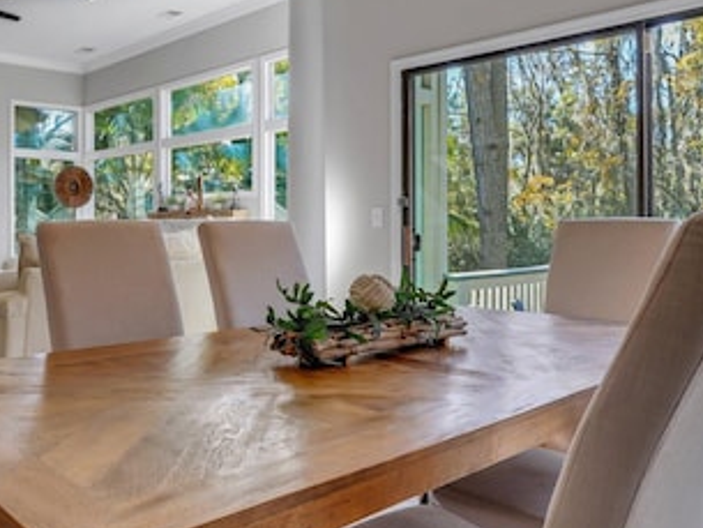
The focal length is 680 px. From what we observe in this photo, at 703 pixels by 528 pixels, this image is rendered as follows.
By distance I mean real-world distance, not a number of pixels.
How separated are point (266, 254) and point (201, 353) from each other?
827 mm

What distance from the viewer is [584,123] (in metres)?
3.52

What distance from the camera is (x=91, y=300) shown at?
1918 mm

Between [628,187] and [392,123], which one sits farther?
[392,123]

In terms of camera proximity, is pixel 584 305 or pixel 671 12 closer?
pixel 584 305

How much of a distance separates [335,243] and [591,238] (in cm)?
195

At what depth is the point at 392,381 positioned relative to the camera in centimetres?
147

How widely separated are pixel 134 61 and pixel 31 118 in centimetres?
153

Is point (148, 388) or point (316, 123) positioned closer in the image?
point (148, 388)

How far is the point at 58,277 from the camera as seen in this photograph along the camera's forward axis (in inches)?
73.0

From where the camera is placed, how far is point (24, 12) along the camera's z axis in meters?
5.64

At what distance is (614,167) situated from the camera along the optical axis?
3.43 metres

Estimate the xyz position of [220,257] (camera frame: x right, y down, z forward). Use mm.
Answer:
(-454, -23, 2283)

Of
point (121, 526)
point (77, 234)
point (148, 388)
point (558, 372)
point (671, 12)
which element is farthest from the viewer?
point (671, 12)

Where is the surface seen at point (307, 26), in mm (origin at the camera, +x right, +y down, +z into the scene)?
(-286, -1518, 4257)

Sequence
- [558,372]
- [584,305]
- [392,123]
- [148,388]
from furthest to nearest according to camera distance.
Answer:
1. [392,123]
2. [584,305]
3. [558,372]
4. [148,388]

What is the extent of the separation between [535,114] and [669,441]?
10.1ft

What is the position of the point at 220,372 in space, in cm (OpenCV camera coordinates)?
(-29, 23, 147)

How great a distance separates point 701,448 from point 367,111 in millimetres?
3419

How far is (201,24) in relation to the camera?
6310 mm

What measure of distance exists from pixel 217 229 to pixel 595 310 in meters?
1.33

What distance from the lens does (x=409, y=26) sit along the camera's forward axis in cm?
390

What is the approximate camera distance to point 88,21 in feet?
19.9
